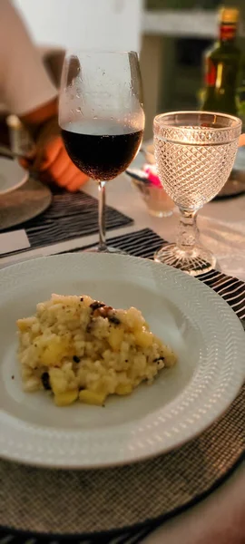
> how big is the wine glass seen at (101,118) lengthwise
In inches, please. Return JSON.
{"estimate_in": 8.5}
> Does the wine glass seen at (101,118) stretch wider than 6 inches? Return JSON.
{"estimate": false}
> So how long's the risotto dish seen at (88,351) in inches? Return JSON.
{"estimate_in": 5.2}
> Tell me the distance from the viewpoint to the goblet foot seen at (187,258). In inches, please. Return JSON.
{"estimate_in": 33.8}
> Does the wine glass seen at (101,118) or the risotto dish seen at (88,351) sit farther from the camera? Return JSON.
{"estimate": "wine glass"}
> The goblet foot seen at (187,258) length in inches? Return JSON.
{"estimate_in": 2.7}
